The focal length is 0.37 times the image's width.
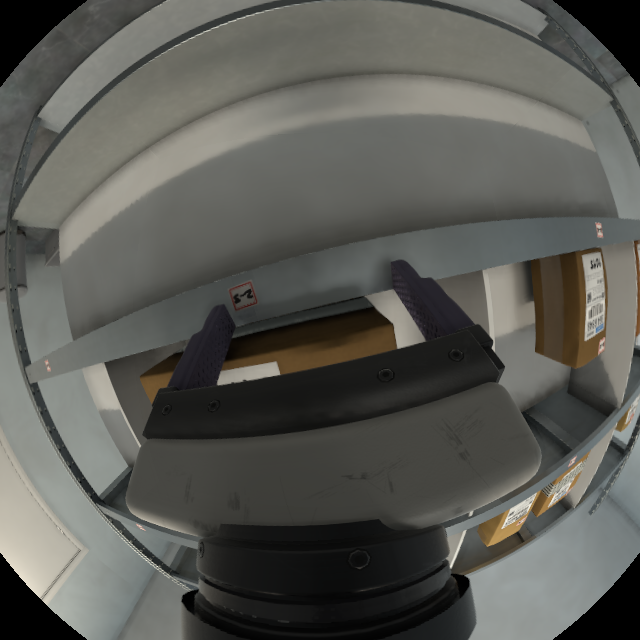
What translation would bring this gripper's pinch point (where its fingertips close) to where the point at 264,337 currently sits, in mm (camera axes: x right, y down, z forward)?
(-31, 28, 10)

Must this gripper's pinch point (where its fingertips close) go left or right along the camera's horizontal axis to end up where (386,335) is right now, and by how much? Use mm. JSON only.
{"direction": "right", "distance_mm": 45}

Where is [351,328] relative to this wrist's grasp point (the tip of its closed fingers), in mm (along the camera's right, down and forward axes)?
(26, 21, -16)

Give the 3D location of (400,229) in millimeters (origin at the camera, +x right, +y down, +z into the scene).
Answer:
(124, -140, 335)

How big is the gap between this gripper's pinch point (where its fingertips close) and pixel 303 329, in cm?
2.3

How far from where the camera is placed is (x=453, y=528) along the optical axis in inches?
8.39

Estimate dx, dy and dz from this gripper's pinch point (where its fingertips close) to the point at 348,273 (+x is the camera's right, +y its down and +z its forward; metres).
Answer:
(0.028, -0.017, 0.015)

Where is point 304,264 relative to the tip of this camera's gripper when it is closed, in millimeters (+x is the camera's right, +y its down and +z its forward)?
(-3, -23, 15)

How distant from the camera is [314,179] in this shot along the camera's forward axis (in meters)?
0.329

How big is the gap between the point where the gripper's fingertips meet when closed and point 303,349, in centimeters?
3.8

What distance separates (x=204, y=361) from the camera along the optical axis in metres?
0.111

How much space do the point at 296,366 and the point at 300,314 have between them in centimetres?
8.6

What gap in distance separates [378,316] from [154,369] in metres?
0.171

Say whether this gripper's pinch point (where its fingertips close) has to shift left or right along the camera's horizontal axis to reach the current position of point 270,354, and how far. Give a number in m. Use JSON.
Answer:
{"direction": "left", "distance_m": 0.021}

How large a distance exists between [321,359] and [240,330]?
0.112 metres

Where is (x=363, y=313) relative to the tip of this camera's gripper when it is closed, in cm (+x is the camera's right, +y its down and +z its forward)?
(3.8, 1.2, 1.2)

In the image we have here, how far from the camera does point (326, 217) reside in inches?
13.32

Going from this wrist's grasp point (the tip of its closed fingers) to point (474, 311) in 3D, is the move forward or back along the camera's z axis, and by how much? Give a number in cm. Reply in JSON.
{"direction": "forward", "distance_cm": 4.0}

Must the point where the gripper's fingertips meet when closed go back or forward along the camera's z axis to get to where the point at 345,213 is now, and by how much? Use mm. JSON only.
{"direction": "forward", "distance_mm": 184}

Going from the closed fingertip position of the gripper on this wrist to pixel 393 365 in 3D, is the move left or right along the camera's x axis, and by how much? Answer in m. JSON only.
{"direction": "right", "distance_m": 0.028}
